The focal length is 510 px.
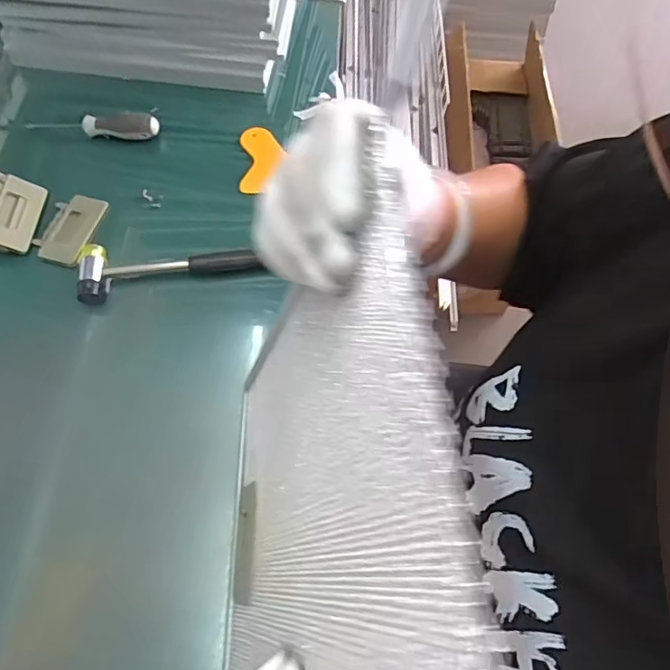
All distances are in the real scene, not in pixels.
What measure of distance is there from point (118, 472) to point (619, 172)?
0.684 meters

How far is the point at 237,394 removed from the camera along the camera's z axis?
2.369 feet

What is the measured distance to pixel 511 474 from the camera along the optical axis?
0.934ft

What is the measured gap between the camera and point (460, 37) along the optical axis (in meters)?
1.091

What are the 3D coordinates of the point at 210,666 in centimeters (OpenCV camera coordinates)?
(-15.5, 41.4, 65.7)

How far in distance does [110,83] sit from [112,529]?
1.964 ft

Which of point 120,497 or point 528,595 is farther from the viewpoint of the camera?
point 120,497

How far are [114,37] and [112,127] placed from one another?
0.112 m

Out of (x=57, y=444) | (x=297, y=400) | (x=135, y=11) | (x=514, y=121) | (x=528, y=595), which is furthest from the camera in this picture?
(x=514, y=121)

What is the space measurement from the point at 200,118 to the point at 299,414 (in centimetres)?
53.7

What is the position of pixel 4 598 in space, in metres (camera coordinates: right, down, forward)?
(-0.400, 0.318, 0.635)

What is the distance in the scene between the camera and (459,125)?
115.5cm

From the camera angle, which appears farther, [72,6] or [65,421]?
[65,421]

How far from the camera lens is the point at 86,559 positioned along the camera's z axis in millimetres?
681

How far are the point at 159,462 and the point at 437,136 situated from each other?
697mm

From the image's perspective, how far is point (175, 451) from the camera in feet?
2.385

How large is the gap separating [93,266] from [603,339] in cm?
47.8

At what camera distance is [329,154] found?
0.652 feet

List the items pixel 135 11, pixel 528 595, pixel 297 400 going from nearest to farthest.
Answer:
pixel 528 595 < pixel 297 400 < pixel 135 11

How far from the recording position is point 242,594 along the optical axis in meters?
0.389

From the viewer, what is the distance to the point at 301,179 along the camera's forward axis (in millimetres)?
207

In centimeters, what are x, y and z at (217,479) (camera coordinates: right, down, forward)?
(-16.6, 20.3, 73.1)

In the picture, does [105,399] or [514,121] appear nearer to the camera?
[105,399]
